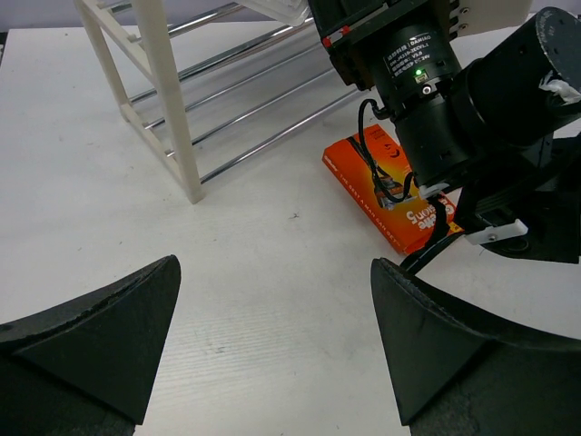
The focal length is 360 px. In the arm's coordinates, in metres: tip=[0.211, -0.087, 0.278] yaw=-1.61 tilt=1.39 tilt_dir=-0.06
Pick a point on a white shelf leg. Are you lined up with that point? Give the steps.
White shelf leg: pixel (182, 140)
Where the gripper would land if lowered vertically: (261, 357)
Offset right in the image ≈ -0.089 m
Offset up in the image ≈ 0.182 m
Image right, in the arm's axes = (cos(yaw), sin(yaw)) = (cos(-1.61), sin(-1.61)) = (-0.039, -0.999)
Image up, in the arm's axes = (-sin(yaw), cos(yaw)) = (0.999, -0.039)
Move = offset right × image right + offset up × image up = -0.089 × (-0.039, -0.999) + 0.182 × (0.999, -0.039) = (0.185, 0.082) m
Goal = tip + move = (0.211, -0.087) + (0.185, 0.082) = (0.396, -0.005) m
Distance to move = √(0.185² + 0.082²) = 0.202 m
Lined up (within 0.02 m)? 0.202 ≥ 0.02, so no
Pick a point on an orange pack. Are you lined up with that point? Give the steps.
Orange pack: pixel (406, 222)
Where the gripper would land if lowered vertically: (261, 357)
Offset right in the image ≈ 0.174 m
Offset up in the image ≈ 0.162 m
Image right, in the arm's axes = (cos(yaw), sin(yaw)) = (cos(-1.61), sin(-1.61)) = (-0.039, -0.999)
Image up, in the arm's axes = (-sin(yaw), cos(yaw)) = (0.999, -0.039)
Move = offset right × image right + offset up × image up = 0.174 × (-0.039, -0.999) + 0.162 × (0.999, -0.039) = (0.155, -0.180) m
Goal = tip + move = (0.211, -0.087) + (0.155, -0.180) = (0.366, -0.267) m
Distance to move = √(0.155² + (-0.180)²) = 0.238 m
Lined up (within 0.02 m)? 0.238 ≥ 0.02, so no
